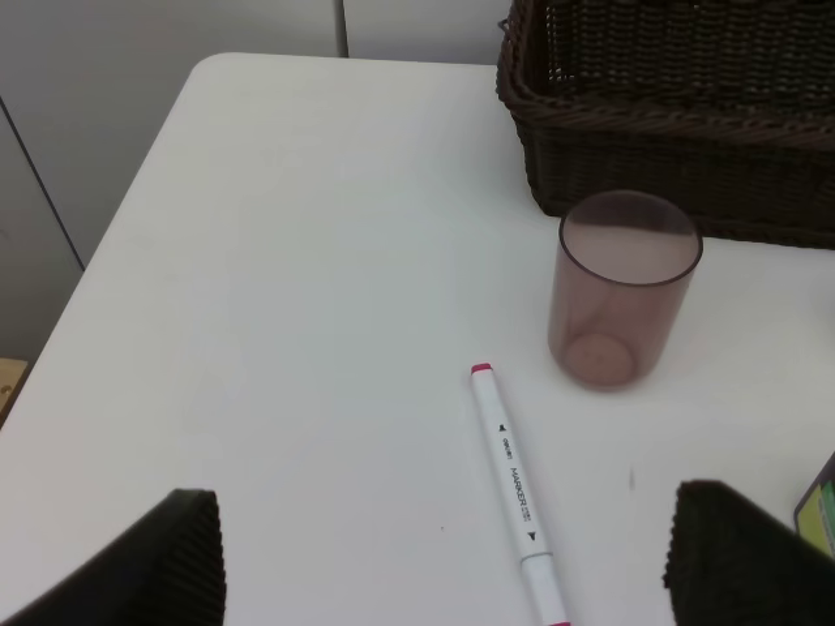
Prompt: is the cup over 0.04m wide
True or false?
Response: True.

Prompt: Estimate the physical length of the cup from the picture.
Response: 0.101m.

